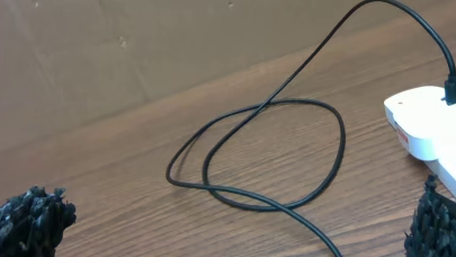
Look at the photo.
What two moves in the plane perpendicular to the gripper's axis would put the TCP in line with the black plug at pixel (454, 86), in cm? 17.0 centimeters right and 5.8 centimeters down
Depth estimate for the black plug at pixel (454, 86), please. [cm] 29.1 centimeters
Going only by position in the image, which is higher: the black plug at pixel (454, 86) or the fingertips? the black plug at pixel (454, 86)
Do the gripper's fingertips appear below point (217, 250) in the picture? no
